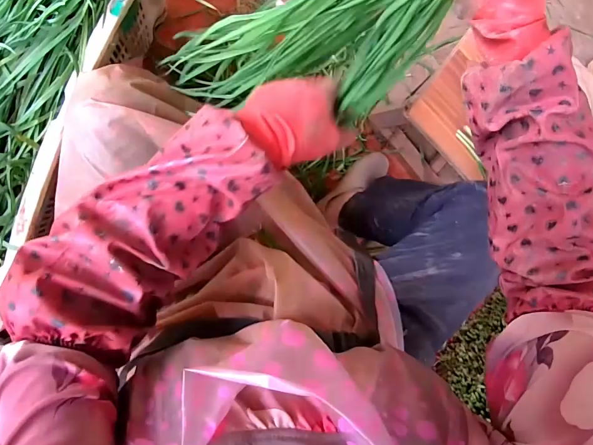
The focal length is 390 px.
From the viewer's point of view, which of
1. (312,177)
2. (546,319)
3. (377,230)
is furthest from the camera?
(312,177)

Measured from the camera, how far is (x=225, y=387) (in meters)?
0.204

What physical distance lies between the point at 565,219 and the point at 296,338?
20.0 cm

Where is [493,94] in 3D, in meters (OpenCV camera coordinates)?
(0.131, -0.085, 0.221)

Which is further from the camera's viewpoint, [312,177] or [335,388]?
[312,177]

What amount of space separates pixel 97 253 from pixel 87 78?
0.786 ft

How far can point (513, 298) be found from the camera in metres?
0.276

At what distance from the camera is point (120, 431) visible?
0.200 metres

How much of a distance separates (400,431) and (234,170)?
0.209 meters

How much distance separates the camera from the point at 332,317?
0.377 metres

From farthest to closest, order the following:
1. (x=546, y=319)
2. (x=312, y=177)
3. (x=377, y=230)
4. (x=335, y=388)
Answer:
(x=312, y=177) > (x=377, y=230) > (x=546, y=319) > (x=335, y=388)

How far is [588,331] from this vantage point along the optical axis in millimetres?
207

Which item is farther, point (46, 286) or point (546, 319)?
point (546, 319)

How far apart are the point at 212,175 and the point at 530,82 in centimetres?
22.6

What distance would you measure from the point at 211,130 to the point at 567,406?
0.312 m

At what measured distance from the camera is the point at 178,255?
10.83 inches

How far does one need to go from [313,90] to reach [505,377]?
0.303m

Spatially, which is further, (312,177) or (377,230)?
(312,177)

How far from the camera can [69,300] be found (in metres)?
0.212

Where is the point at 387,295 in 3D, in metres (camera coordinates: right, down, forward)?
(0.113, 0.091, 0.466)

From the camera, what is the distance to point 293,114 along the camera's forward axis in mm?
309

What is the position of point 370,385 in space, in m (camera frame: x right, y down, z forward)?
(0.051, 0.113, 0.247)

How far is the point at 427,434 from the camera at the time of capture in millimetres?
211
